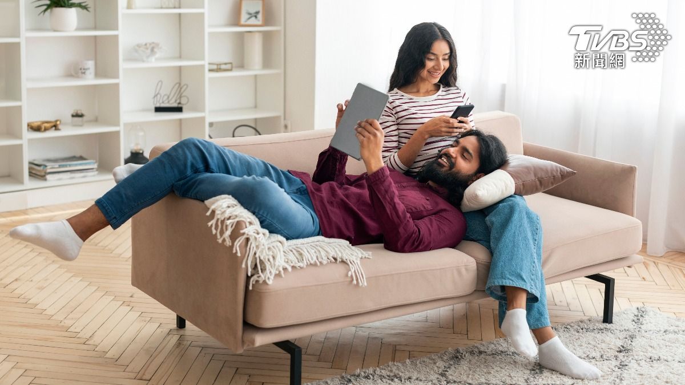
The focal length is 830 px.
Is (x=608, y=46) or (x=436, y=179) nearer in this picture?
(x=436, y=179)

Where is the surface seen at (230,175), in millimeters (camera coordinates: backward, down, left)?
(-2646, -52, 354)

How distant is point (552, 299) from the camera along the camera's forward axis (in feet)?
11.8

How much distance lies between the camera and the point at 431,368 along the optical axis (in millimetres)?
2830

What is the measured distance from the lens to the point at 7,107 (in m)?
4.78

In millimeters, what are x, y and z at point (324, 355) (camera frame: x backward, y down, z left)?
(-2971, 581, 64)

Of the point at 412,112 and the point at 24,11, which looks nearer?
the point at 412,112

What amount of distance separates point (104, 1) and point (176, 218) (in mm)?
2667

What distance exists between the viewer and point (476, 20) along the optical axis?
17.0 feet

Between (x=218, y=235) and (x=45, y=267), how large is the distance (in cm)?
166

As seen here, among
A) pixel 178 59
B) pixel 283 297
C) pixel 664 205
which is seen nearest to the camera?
pixel 283 297

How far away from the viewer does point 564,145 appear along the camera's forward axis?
15.6 feet

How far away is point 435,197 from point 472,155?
0.70 ft

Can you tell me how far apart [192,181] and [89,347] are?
801mm

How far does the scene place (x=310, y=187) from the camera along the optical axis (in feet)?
9.37

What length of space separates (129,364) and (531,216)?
1470 mm

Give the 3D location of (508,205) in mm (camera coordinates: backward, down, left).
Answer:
(-2898, 44, -576)

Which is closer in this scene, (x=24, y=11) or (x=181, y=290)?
(x=181, y=290)

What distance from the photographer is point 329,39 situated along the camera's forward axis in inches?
209

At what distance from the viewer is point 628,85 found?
14.4 ft

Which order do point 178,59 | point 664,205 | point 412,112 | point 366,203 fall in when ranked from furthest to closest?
point 178,59 > point 664,205 > point 412,112 > point 366,203

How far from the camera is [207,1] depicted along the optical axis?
5.26 meters

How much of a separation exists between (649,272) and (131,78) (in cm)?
326
